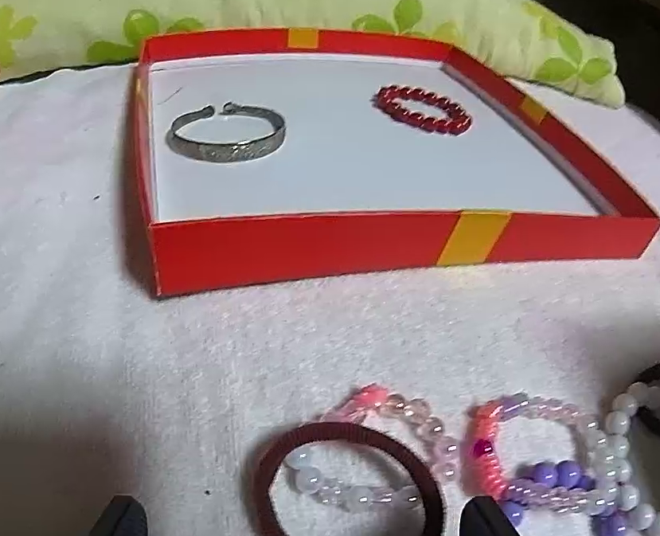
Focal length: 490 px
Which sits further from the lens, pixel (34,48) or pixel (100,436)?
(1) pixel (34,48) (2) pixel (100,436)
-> 1
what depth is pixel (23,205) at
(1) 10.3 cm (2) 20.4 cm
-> 2
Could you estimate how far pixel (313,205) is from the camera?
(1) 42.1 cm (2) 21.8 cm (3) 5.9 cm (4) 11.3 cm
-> 2
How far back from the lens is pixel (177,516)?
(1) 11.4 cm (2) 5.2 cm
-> 1
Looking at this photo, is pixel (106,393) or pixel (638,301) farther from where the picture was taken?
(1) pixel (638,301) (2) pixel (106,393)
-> 1
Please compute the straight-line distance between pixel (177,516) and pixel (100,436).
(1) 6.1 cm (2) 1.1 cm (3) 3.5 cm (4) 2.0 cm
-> 3
